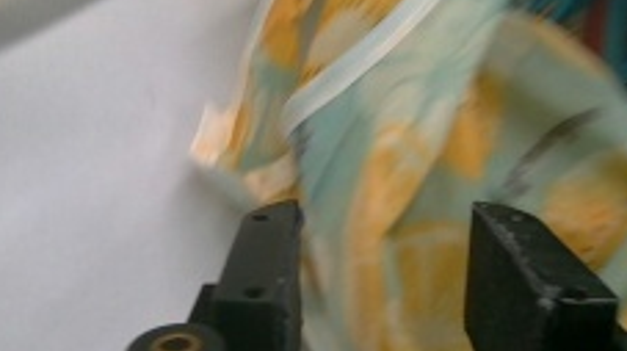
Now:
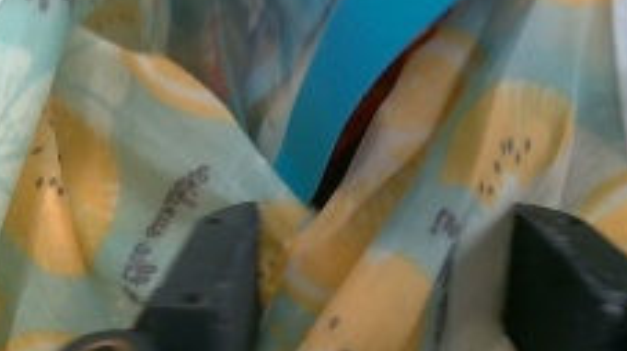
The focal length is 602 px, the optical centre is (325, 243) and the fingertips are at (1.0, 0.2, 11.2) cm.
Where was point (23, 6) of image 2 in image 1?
out of view
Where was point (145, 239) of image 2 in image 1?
[521, 163]
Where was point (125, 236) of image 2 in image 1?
[504, 160]
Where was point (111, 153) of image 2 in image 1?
[502, 93]
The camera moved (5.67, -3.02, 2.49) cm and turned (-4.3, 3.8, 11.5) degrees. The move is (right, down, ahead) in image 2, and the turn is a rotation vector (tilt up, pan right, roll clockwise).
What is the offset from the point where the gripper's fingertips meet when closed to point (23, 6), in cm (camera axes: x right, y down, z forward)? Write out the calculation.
Match in image 1: out of view, so can't triangulate
Estimated depth ≈ 9.1 cm
Right of the camera = (x - centre x) · depth / focal length = (23 - 325) · 9.1 / 602 = -4.6 cm
Down from the camera = (y - centre y) · depth / focal length = (6 - 243) · 9.1 / 602 = -3.6 cm
From the fingertips = (right, down, depth) - fingertips = (-4.6, -3.6, 9.1) - (1.0, 0.2, 11.2) = (-5.6, -3.8, -2.1) cm
If I closed now, would that point be between the fingertips? no
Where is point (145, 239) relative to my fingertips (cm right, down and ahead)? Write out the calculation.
Match in image 1: (521, 163)
Lens distortion: small
Without the rotation = (521, 163) rotated by (4.3, -3.8, -11.5) degrees = (456, 85)
Shift in x = 456 - 145 = 311 px
Pixels from centre = 456 - 325 = 131 px
Depth = (focal length · move right - pixels from centre · move ahead) / shift = (602 · 5.67 - 131 · 2.49) / 311 = (3413.34 - 326.19) / 311 = 3087.15 / 311 = 9.9 cm
Right of the camera = (x - centre x) · depth / focal length = (145 - 325) · 9.9 / 602 = -3.0 cm
Down from the camera = (y - centre y) · depth / focal length = (239 - 243) · 9.9 / 602 = -0.1 cm
From the fingertips = (right, down, depth) - fingertips = (-3.0, -0.1, 9.9) - (1.0, 0.2, 11.2) = (-4.0, -0.3, -1.3) cm
If I closed now, would that point be between the fingertips? maybe
